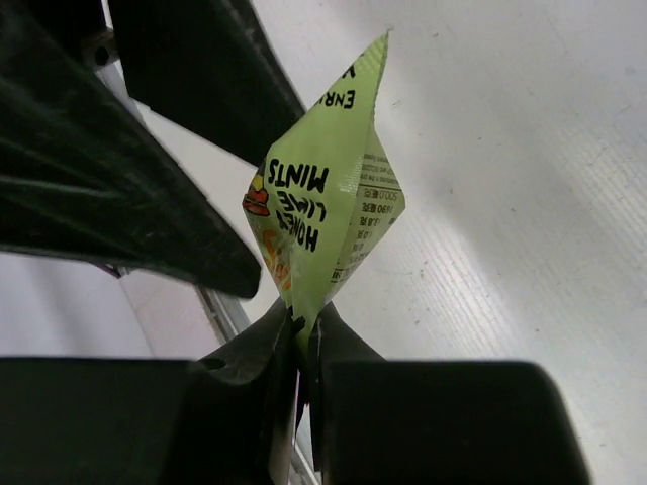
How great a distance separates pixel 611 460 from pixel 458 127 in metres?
0.21

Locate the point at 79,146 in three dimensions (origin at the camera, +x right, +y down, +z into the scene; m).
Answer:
(-0.047, -0.020, 0.075)

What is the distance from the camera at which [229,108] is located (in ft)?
0.39

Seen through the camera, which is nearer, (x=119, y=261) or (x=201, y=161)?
(x=119, y=261)

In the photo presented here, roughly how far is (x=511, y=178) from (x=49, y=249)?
0.22 metres

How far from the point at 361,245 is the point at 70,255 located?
73 millimetres

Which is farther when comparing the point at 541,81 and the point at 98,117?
the point at 541,81

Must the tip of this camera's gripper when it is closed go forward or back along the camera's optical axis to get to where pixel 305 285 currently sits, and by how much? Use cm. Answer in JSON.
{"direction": "back", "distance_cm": 5.1}

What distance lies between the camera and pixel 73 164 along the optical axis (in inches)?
3.21

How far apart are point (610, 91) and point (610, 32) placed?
1.12 inches

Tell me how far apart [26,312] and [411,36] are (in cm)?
64.3

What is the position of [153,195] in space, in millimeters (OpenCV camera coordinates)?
(-35, -11, 80)

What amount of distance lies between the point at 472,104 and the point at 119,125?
212 mm

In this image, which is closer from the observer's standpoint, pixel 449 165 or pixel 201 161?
pixel 449 165

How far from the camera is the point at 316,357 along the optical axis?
8.2cm

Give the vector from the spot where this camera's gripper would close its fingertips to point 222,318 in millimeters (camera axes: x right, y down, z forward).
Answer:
(-88, 49, 221)

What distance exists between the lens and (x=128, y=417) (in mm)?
30

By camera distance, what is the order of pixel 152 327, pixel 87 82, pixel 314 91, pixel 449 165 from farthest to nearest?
pixel 152 327 > pixel 314 91 > pixel 449 165 > pixel 87 82

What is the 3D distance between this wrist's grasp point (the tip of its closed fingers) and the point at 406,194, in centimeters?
13.6

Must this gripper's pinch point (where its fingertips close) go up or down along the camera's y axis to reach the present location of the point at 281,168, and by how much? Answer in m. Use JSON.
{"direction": "up", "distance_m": 0.037}

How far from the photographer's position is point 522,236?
0.748 ft

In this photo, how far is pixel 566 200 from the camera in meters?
0.21

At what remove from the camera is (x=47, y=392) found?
0.03m

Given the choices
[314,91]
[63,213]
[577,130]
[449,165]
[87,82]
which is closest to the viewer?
[87,82]

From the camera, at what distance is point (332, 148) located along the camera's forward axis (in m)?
0.09

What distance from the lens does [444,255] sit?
25.2 centimetres

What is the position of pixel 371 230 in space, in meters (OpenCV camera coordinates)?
(0.012, -0.005, 0.103)
